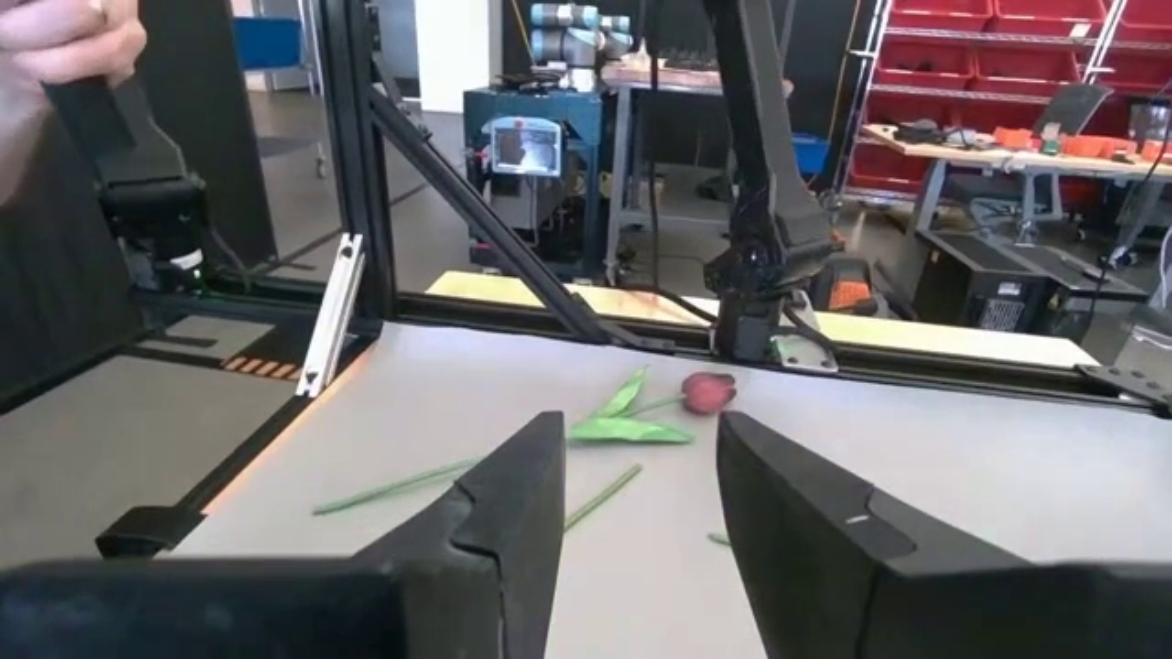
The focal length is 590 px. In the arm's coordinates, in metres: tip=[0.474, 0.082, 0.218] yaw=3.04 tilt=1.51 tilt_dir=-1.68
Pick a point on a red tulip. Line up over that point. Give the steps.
Red tulip: pixel (709, 388)
Going straight down, the gripper lands: below the picture
Error right in the picture ≈ 0.093 m
Error up in the picture ≈ 0.333 m
Picture right, in the arm's axes = (cos(yaw), sin(yaw)) = (cos(3.04), sin(3.04)) = (-0.995, 0.101)
Picture up, in the arm's axes = (-sin(yaw), cos(yaw)) = (-0.101, -0.995)
Move = error right × picture right + error up × picture up = 0.093 × (-0.995, 0.101) + 0.333 × (-0.101, -0.995) = (-0.126, -0.322) m
Goal = tip + move = (0.474, 0.082) + (-0.126, -0.322) = (0.348, -0.240) m
Distance to move = √((-0.126)² + (-0.322)²) = 0.346 m
Lined up before the move (within 0.02 m)? 0.346 ≥ 0.02, so no
